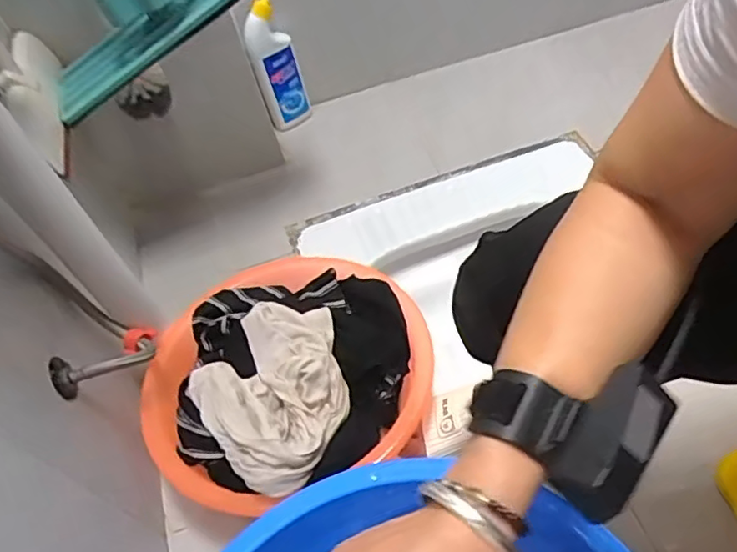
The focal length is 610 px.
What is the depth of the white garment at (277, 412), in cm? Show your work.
Edge pixels: (271, 301), (271, 498)
Actual size ≈ 22.0 cm
Size in the image = 498 − 301 = 197 px
Depth = focal length × actual size / size in the image = 610 × 22.0 / 197 = 68.1 cm
